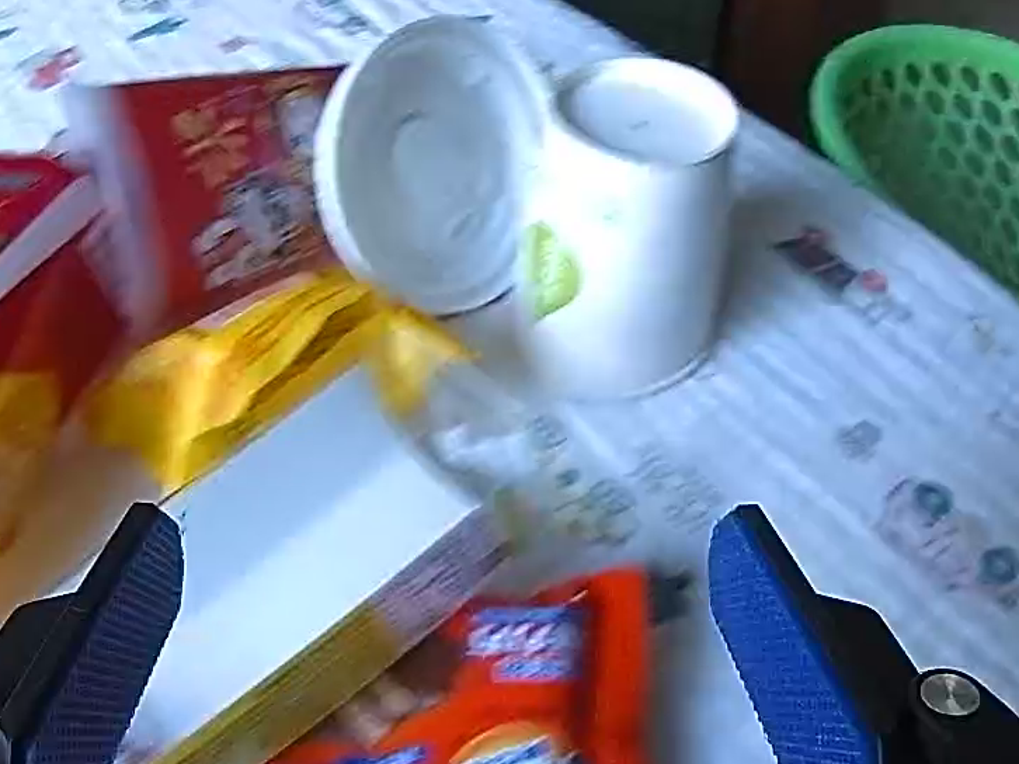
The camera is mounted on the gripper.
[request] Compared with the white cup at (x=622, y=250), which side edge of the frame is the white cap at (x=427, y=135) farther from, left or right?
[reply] right
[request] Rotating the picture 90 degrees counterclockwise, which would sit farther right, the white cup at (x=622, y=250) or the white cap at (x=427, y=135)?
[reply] the white cup
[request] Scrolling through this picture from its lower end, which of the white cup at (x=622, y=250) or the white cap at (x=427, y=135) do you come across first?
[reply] the white cup
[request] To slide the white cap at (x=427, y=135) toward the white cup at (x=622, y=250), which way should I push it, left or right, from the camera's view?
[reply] right
